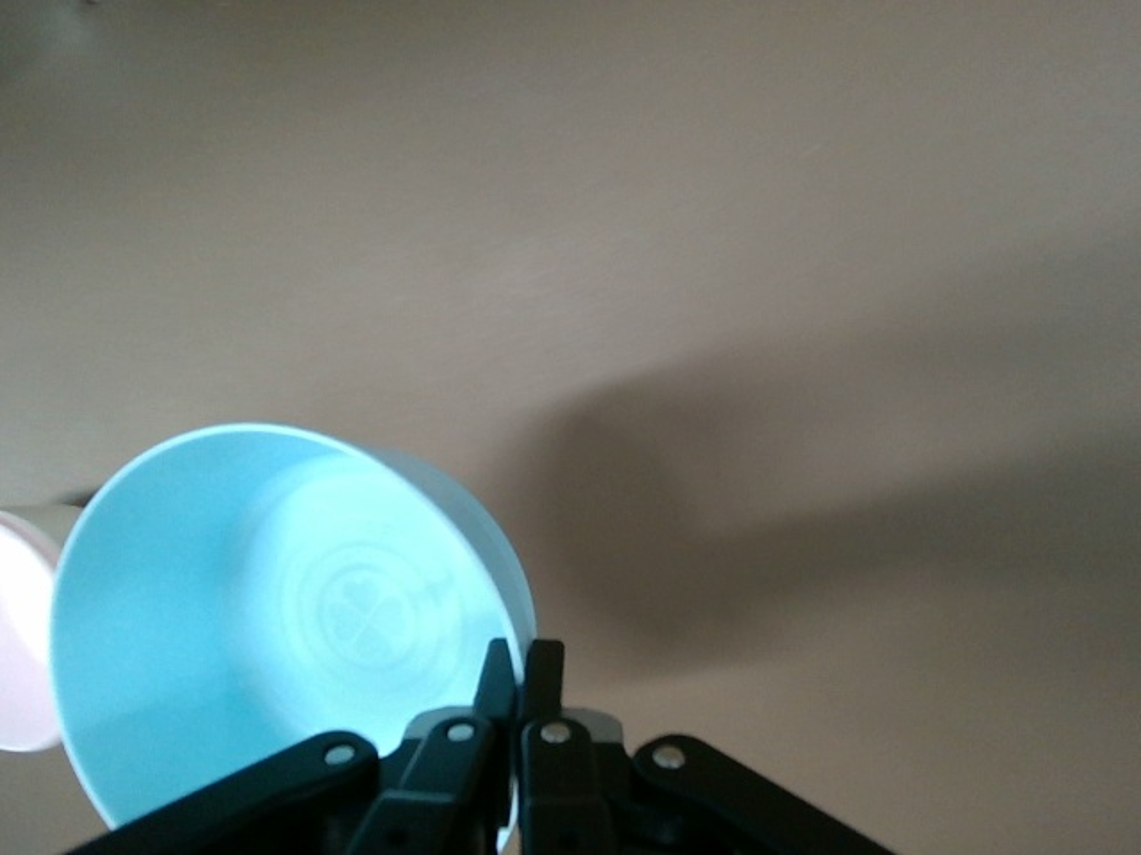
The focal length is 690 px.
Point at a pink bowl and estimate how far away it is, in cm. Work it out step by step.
Pixel: (22, 624)
Edges: (40, 506), (40, 749)
Apparent size = 749 - 506 = 243 px
Actual size ≈ 11.2 cm
Distance = focal length * actual size / apparent size = 690 * 11.2 / 243 = 31.8 cm
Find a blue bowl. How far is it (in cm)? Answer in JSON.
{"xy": [268, 606], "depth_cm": 19.7}
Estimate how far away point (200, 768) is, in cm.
17.7
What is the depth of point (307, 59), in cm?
28.5
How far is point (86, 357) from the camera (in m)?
0.343
